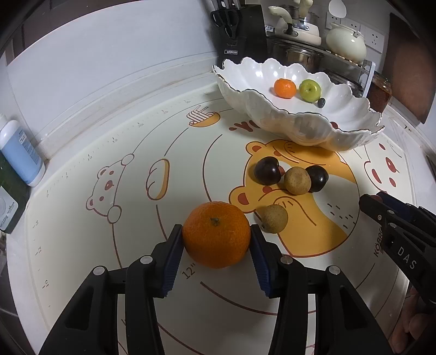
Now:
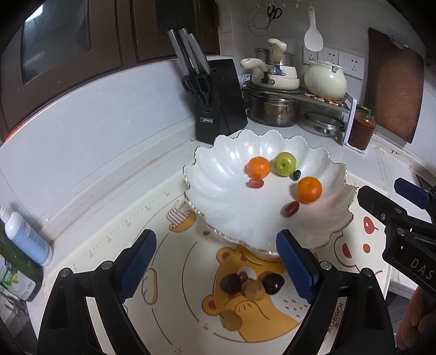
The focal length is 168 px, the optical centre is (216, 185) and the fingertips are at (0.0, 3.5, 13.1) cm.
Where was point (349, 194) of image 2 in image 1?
[374, 119]
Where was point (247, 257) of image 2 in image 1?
[280, 152]
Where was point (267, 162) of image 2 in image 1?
[293, 84]
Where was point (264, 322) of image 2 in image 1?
[309, 229]
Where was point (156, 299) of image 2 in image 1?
[165, 192]
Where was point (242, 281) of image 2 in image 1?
[280, 170]
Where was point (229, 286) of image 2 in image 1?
[266, 170]
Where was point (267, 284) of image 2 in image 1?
[310, 175]
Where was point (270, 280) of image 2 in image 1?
[313, 173]
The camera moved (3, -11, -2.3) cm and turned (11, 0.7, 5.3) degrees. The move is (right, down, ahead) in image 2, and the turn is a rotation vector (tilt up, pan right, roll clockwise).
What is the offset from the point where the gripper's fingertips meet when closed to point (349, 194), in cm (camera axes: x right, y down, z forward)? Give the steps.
Match in image 1: (374, 119)
Lens distortion: too large to triangulate
Depth ≈ 20.0 cm
Right of the camera ≈ 20.8 cm
Down from the camera ≈ 1.4 cm
From the fingertips = (right, down, depth) - fingertips = (20.8, 1.4, 20.0) - (0.0, 3.5, 13.1) = (20.8, -2.1, 6.9) cm
Is that point where the fingertips would close? no
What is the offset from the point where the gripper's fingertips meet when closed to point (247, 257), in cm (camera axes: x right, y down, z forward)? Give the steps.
Match in image 1: (280, 152)
Lens distortion: too large to triangulate
Depth ≈ 21.9 cm
Right of the camera ≈ 4.4 cm
Down from the camera ≈ 10.1 cm
From the fingertips = (right, down, depth) - fingertips = (4.4, 10.1, 21.9) - (0.0, 3.5, 13.1) = (4.4, 6.6, 8.8) cm
Is that point where the fingertips would close? no
